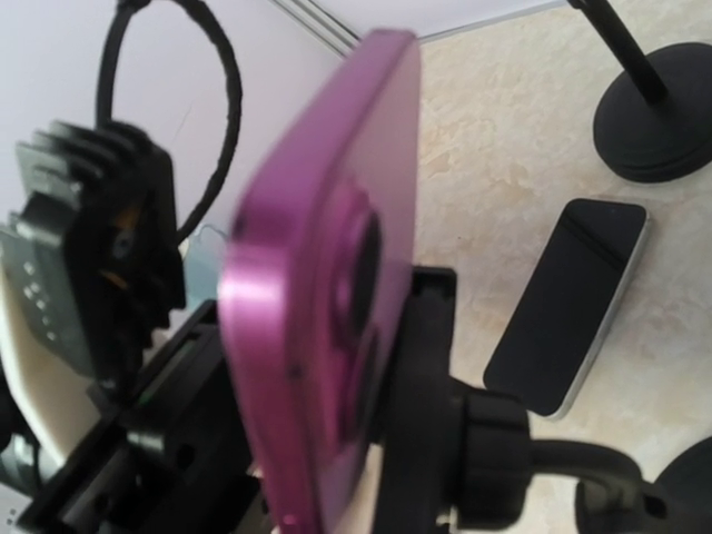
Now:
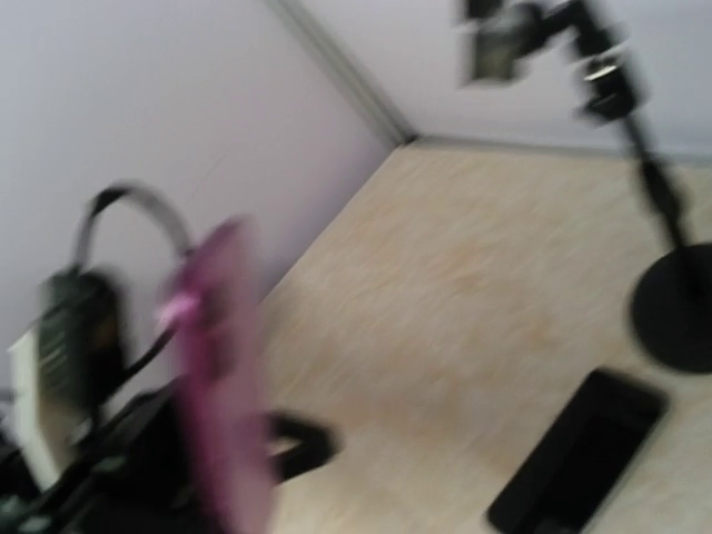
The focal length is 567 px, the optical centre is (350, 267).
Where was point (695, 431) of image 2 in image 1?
[681, 236]
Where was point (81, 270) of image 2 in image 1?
moved
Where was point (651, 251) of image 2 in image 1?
[608, 77]
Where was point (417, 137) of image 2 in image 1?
hidden
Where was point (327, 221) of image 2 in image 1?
hidden
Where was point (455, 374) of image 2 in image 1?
[439, 250]
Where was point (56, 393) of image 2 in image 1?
moved
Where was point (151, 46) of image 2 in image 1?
[96, 21]
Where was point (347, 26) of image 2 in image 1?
out of view
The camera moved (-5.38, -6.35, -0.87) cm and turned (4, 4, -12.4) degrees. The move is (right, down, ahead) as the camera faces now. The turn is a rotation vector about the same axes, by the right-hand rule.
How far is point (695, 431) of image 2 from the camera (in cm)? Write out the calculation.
In image 1: (681, 236)
Lens distortion: too large to triangulate
Estimated depth ≈ 33.0 cm
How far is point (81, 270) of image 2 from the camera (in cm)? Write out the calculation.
In image 1: it moved, so can't triangulate
Estimated depth ≈ 21.1 cm
